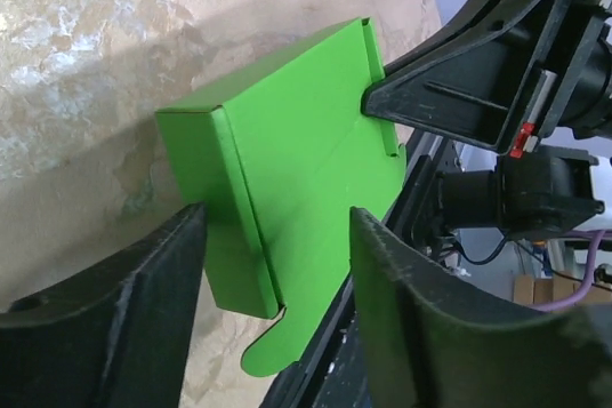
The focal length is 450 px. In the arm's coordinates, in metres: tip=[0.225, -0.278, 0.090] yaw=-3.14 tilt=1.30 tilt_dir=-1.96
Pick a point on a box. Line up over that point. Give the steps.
Box: at (273, 145)
Spot straight below the gripper: (263, 215)
Offset right in the picture ≈ 0.000 m
Offset up in the picture ≈ 0.024 m
Picture right, in the arm's axes = (cos(yaw), sin(yaw)) = (cos(-3.14), sin(-3.14)) = (-1.000, -0.002)
Picture up, in the arm's axes = (-sin(yaw), cos(yaw)) = (0.002, -1.000)
Move = offset right × picture right + offset up × picture up = 0.000 × (-1.000, -0.002) + 0.024 × (0.002, -1.000) = (0.000, -0.024) m
Goal = tip + move = (0.225, -0.278) + (0.000, -0.024) = (0.225, -0.302) m
Length of the move = √(0.000² + (-0.024)²) = 0.024 m
Lined up already (within 0.02 m)? 0.024 ≥ 0.02, so no
